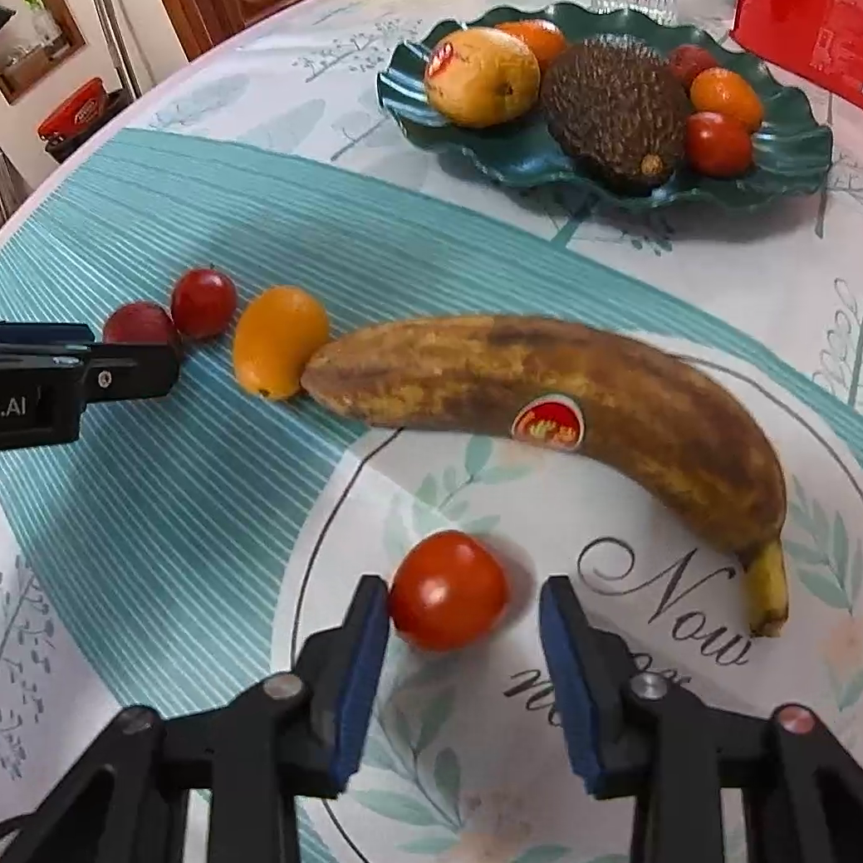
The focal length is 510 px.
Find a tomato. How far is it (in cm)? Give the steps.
Position in the image: (448, 590)
Opposite edges: (406, 554), (487, 634)
Span in the image = √((487 − 406)² + (634 − 554)²) = 114 px
True span ≈ 2.8 cm
Depth = focal length × true span / span in the image = 510 × 2.8 / 114 = 12.5 cm
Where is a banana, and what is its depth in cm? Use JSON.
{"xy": [571, 418], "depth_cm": 12.4}
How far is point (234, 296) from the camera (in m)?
0.173
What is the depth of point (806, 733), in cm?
6.0
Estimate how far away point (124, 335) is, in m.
0.149
